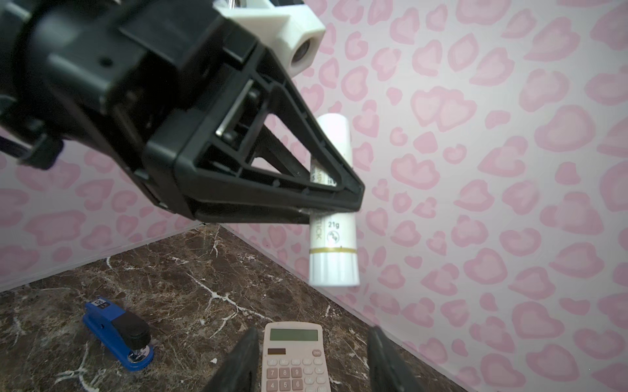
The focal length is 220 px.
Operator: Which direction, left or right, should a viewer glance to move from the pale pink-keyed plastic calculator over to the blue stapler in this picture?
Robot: Left.
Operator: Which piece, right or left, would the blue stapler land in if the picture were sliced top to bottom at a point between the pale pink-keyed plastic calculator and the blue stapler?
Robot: Left.
